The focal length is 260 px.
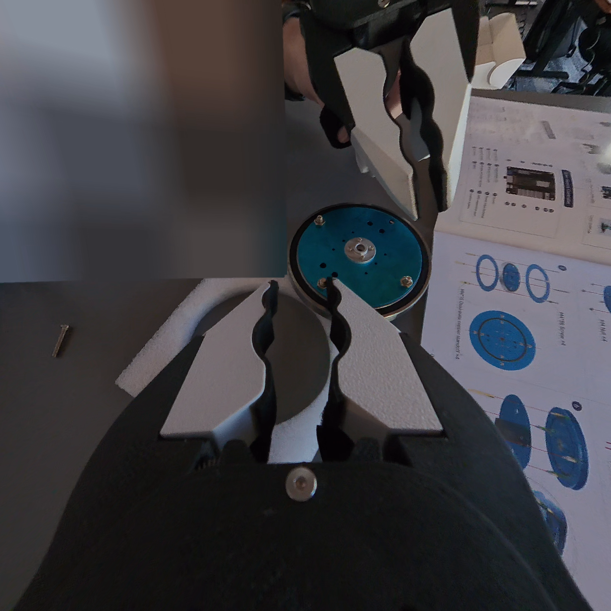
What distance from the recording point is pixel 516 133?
242mm

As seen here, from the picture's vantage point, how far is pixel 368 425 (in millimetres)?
66

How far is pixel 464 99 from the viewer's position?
139 mm

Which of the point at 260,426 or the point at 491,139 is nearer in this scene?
the point at 260,426

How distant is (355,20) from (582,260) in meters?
0.22

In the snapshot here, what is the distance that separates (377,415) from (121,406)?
0.16 m

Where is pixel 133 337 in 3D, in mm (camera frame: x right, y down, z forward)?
(-117, 22, 175)

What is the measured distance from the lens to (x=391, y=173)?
0.15 meters

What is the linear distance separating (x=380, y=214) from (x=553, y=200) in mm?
140

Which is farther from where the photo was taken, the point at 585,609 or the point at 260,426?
the point at 260,426

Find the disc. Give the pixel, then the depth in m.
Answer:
(360, 258), 0.164 m

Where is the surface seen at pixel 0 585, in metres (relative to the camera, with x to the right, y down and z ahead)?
(-0.145, 0.134, 0.122)

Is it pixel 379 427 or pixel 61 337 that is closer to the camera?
pixel 379 427

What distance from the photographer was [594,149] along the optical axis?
226mm

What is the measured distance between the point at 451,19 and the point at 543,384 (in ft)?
0.69

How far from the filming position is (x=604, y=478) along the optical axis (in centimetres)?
13.3

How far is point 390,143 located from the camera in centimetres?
14.4

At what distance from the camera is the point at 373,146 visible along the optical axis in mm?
147
